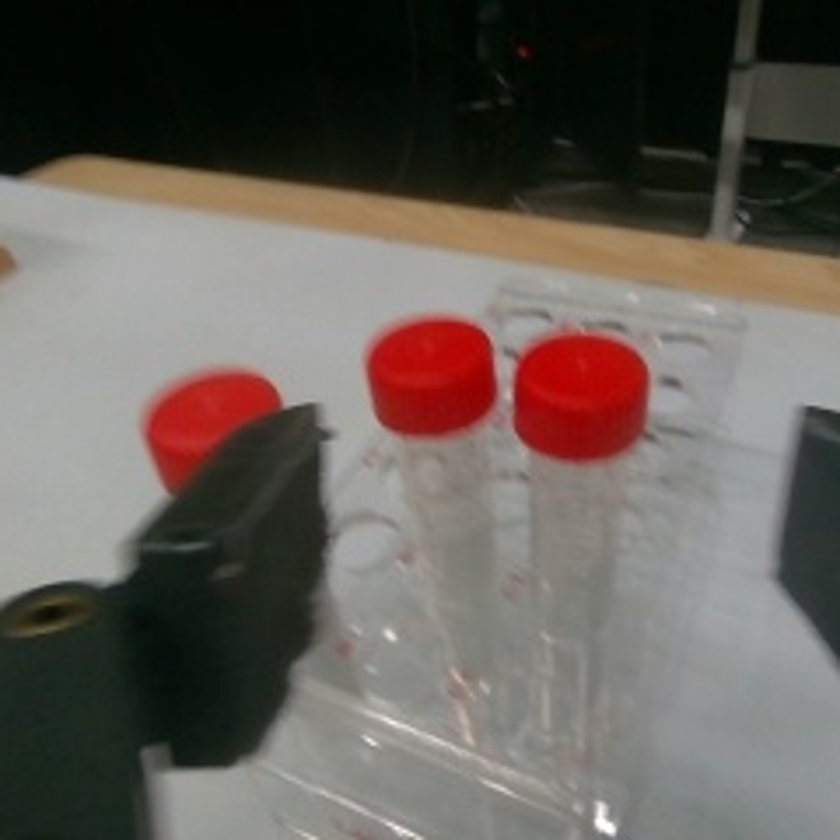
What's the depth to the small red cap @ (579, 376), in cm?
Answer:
I'd say 11.3cm.
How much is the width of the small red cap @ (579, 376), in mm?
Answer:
Around 19mm, I'd say.
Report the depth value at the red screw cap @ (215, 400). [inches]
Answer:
It's 4.5in away.
